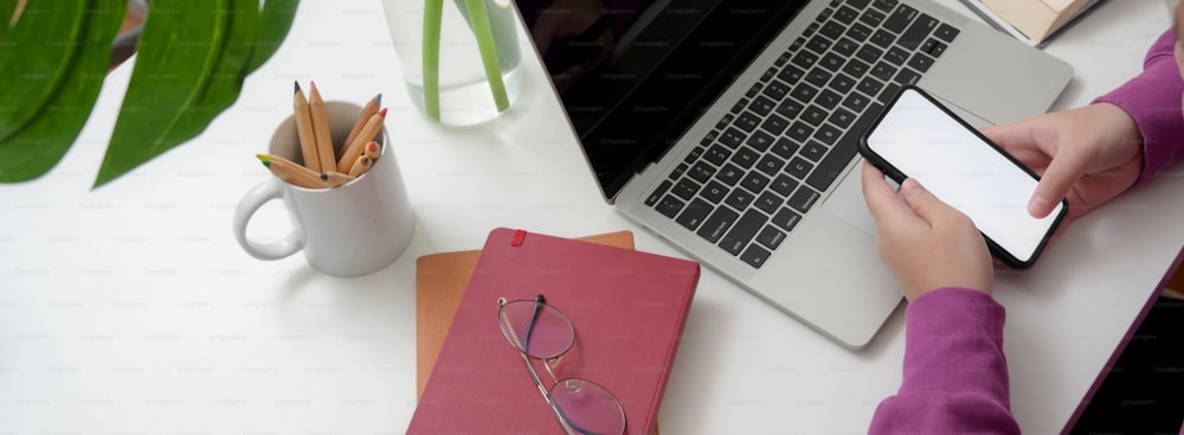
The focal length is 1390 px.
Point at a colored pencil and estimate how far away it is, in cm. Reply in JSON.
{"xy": [306, 130], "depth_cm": 90.0}
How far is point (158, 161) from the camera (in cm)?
104.4
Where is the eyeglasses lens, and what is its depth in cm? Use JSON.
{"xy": [536, 328], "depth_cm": 89.9}
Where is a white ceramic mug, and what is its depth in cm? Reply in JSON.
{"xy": [335, 211], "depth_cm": 89.8}
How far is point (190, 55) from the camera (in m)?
1.10
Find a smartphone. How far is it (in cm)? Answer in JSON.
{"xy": [962, 173], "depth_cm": 94.6}
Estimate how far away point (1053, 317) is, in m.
0.90
